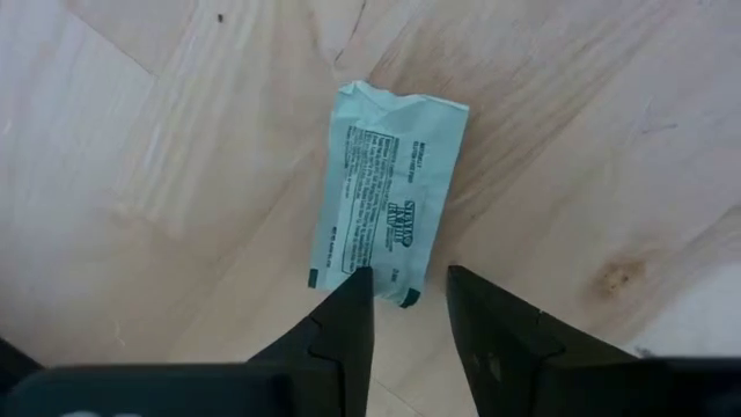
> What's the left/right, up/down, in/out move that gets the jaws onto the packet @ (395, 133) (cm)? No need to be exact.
0 cm left, 4 cm up, 0 cm back
